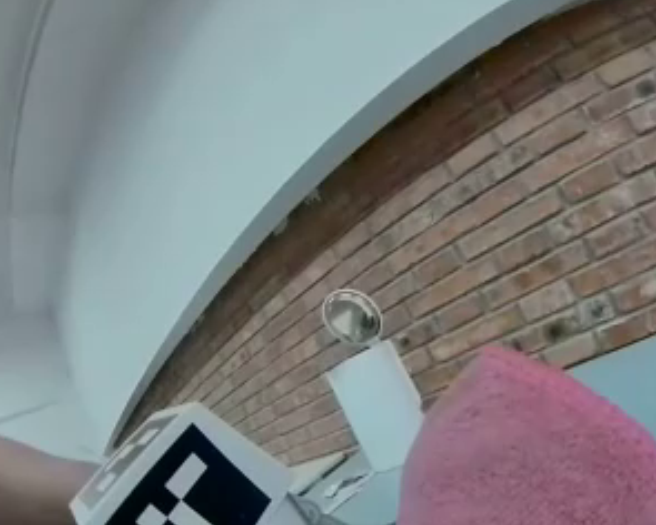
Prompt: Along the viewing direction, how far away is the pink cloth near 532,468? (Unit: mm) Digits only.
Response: 61

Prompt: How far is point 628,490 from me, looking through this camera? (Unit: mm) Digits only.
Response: 46

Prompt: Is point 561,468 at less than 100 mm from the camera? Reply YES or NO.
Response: YES

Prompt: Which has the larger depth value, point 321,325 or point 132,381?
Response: point 132,381

